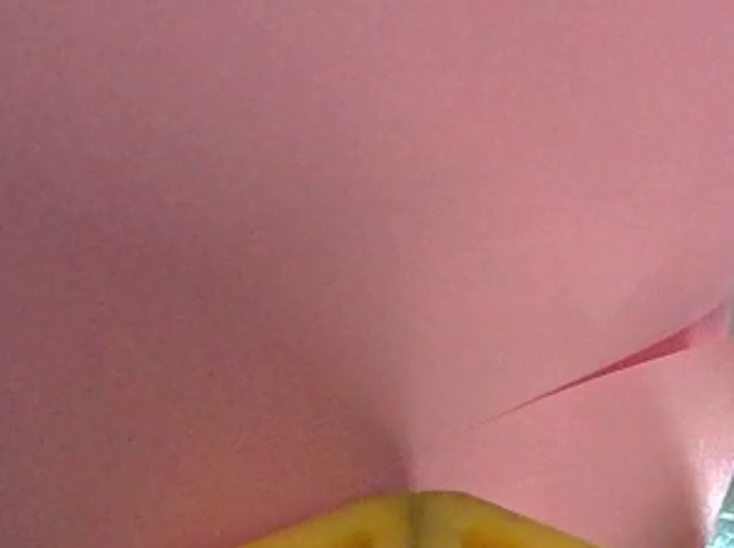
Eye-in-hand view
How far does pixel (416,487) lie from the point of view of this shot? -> about 3.8 in
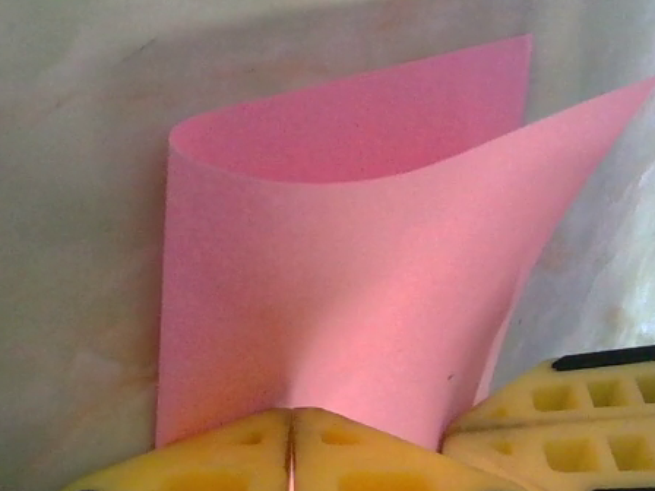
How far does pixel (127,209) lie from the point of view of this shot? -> about 2.4 in
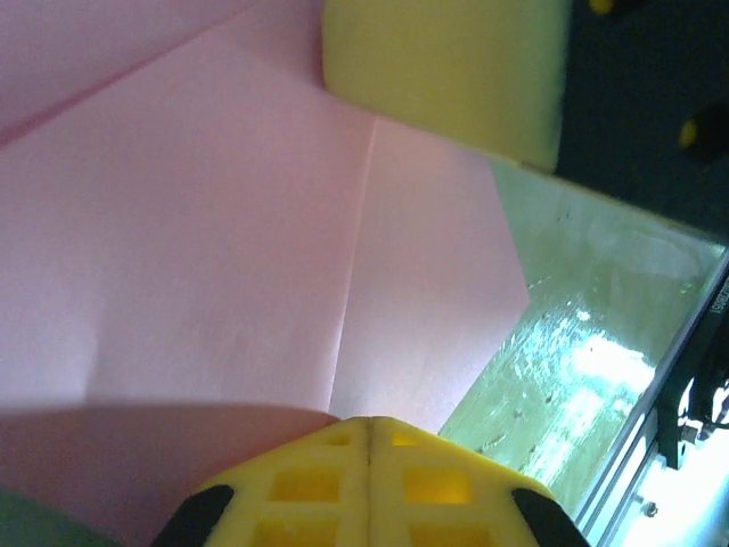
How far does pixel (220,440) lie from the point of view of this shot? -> about 2.9 in
